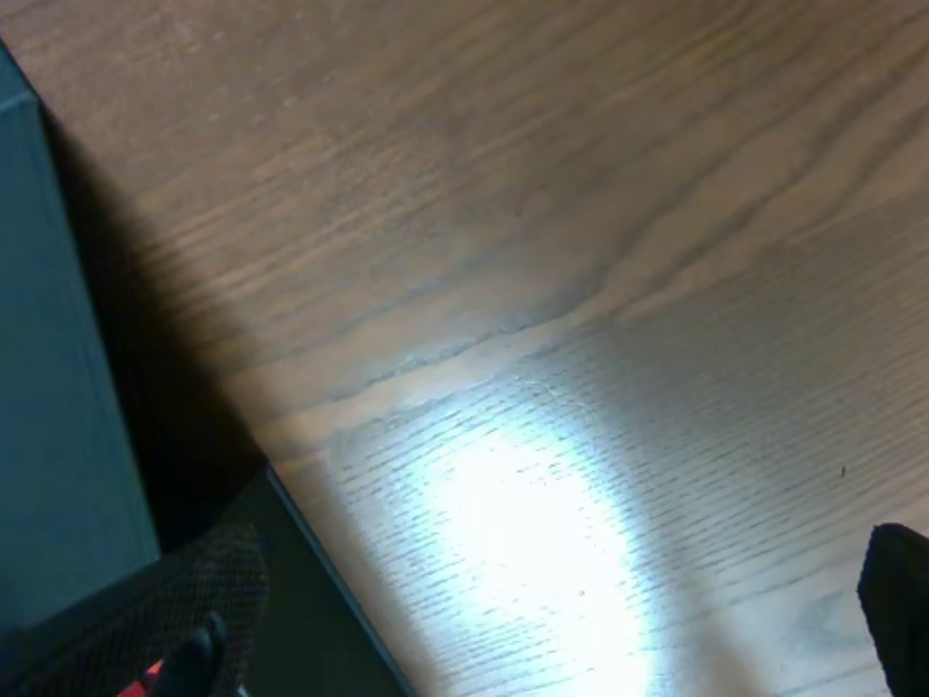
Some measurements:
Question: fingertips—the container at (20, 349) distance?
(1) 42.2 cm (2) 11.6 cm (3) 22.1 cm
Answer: 3

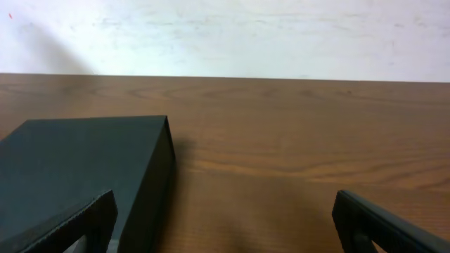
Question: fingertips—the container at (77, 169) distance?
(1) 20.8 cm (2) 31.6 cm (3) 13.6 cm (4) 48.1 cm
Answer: 1

